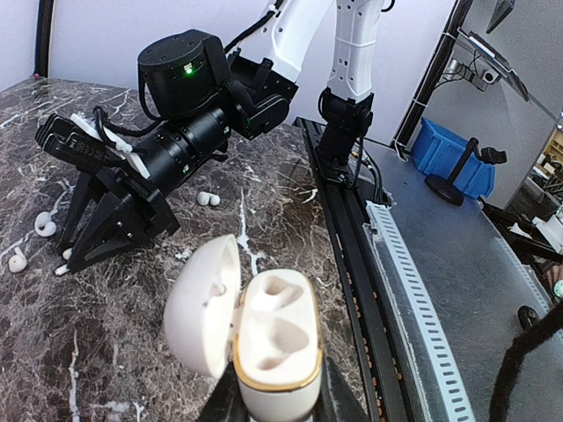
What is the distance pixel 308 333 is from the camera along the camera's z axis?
75 millimetres

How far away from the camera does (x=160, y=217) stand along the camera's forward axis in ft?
0.807

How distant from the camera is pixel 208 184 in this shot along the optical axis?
0.394 m

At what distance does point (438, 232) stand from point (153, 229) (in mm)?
460

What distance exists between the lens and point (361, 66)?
40.8 centimetres

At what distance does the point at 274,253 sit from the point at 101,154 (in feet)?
0.670

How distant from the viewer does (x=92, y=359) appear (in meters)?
0.176

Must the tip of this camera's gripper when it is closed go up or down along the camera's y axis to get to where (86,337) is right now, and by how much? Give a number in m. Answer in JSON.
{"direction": "down", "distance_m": 0.042}

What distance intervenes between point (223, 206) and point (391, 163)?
47.8 cm

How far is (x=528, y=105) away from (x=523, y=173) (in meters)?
0.347

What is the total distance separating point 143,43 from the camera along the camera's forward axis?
60.2 cm

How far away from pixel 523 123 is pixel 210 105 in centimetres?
129.9

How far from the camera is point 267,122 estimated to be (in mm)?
297

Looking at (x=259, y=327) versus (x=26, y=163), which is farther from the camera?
(x=26, y=163)

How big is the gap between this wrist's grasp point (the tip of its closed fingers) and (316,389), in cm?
2.8

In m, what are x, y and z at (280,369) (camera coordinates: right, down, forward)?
(0.001, 0.037, 0.064)

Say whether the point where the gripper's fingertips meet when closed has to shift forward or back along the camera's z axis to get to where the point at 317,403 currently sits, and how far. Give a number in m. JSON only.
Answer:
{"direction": "back", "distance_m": 0.021}

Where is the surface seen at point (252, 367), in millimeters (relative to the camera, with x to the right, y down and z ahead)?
(-5, 37, 66)

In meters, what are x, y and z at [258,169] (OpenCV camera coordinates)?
(-0.025, -0.067, 0.464)

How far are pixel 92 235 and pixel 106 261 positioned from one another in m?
0.044

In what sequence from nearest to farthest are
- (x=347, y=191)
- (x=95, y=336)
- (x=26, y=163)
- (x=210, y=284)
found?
1. (x=210, y=284)
2. (x=95, y=336)
3. (x=26, y=163)
4. (x=347, y=191)

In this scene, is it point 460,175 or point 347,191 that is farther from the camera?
point 460,175

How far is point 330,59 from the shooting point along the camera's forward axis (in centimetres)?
65.1

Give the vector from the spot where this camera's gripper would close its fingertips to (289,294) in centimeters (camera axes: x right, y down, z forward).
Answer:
(0.3, -2.7, 0.2)

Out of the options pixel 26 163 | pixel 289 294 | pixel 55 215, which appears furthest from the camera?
pixel 26 163

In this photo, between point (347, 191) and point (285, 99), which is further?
point (347, 191)

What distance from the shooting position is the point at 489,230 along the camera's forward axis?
0.576m
